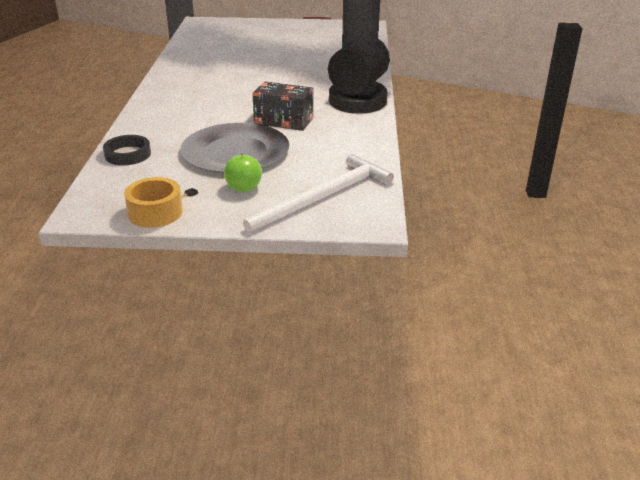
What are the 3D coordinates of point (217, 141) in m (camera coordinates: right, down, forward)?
(-0.225, -0.216, 1.547)

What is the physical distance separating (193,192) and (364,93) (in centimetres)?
54.0

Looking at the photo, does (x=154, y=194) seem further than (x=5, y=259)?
No

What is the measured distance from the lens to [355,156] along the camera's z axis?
1.443m

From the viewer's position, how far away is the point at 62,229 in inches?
49.69

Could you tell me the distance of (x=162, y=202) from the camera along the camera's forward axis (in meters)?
1.248

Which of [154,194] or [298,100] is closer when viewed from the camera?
[154,194]

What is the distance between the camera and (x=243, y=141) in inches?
60.94

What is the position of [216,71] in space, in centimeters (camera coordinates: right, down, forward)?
(-28.0, -45.6, 190.6)

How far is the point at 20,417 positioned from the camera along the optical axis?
202.8 cm

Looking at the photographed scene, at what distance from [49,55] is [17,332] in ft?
8.973

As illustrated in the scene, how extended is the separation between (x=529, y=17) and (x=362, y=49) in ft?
8.159

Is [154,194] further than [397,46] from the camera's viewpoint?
No

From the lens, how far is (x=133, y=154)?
4.772 ft

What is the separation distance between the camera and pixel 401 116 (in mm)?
3758

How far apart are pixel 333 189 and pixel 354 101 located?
388 mm

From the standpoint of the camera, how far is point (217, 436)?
6.478 feet
